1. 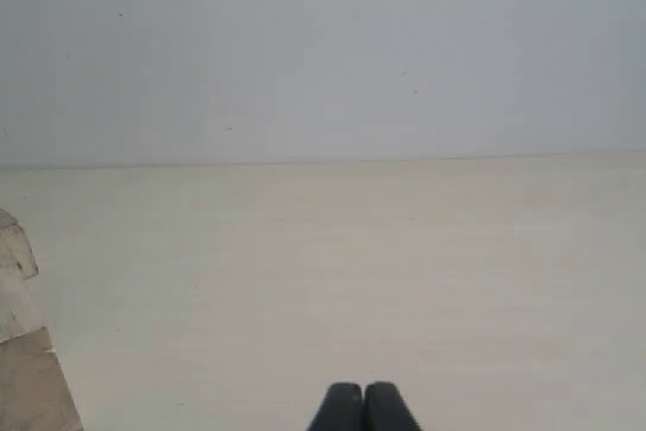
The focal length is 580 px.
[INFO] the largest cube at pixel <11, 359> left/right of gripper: Left
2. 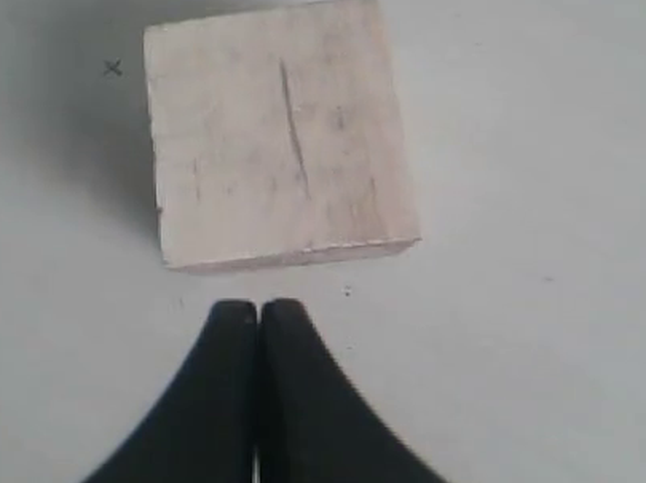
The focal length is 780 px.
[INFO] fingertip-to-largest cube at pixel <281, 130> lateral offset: 1.0 cm to the right
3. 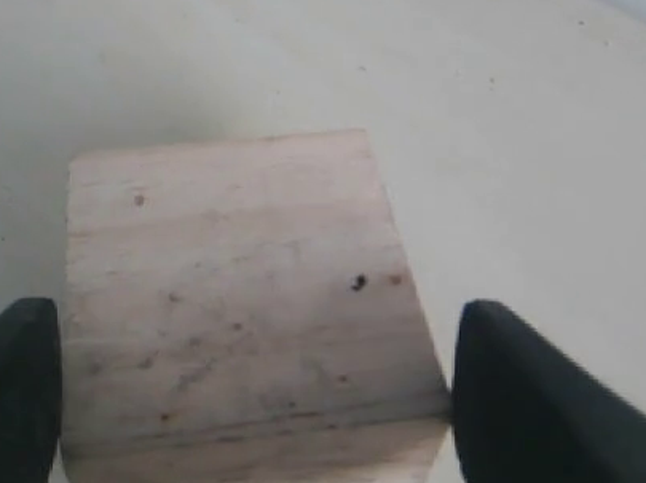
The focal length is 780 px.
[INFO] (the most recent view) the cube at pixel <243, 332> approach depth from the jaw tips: 0.6 cm
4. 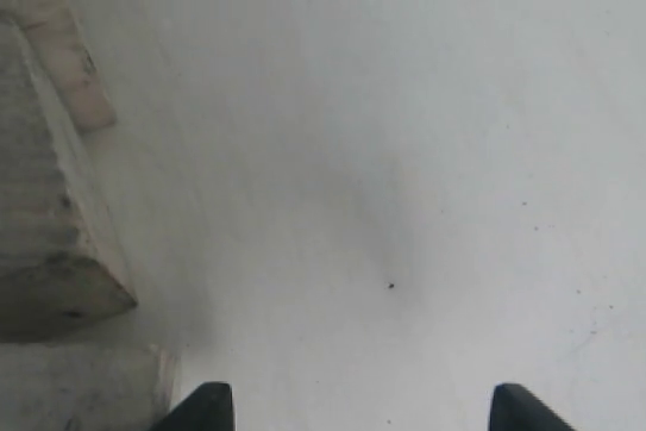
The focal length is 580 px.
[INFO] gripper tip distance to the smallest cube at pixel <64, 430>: 5.3 cm
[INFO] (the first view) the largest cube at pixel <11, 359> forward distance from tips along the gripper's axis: 16.6 cm
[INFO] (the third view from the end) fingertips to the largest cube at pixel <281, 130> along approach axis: 12.5 cm
